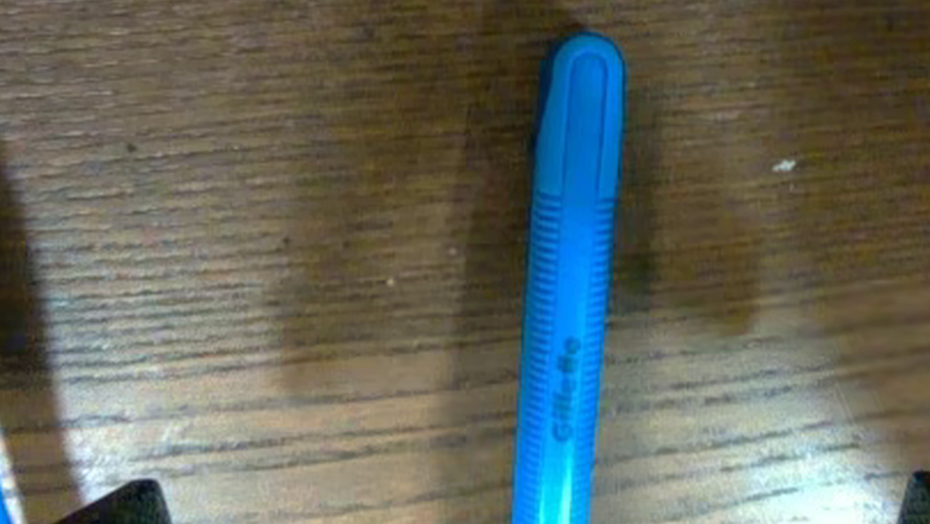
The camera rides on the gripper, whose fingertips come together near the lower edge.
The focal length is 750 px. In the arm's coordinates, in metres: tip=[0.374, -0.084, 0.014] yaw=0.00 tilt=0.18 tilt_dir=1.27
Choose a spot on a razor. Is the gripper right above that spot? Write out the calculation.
Razor: at (575, 345)
Where the gripper would land: (532, 475)
Gap right in the picture ≈ 0.005 m
Gap up in the picture ≈ 0.020 m
Picture right, in the arm's axes = (cos(yaw), sin(yaw)) = (cos(0.00), sin(0.00)) = (1.000, 0.000)
Picture up, in the arm's axes = (-sin(yaw), cos(yaw)) = (0.000, 1.000)
Move = gap right * picture right + gap up * picture up = 0.005 * (1.000, 0.000) + 0.020 * (0.000, 1.000) = (0.005, 0.020) m
Target = tip + move = (0.374, -0.084) + (0.005, 0.020) = (0.379, -0.064) m
Distance to move = sqrt(0.005^2 + 0.020^2) = 0.021 m
Lined up (within 0.02 m)? 0.021 >= 0.02, so no
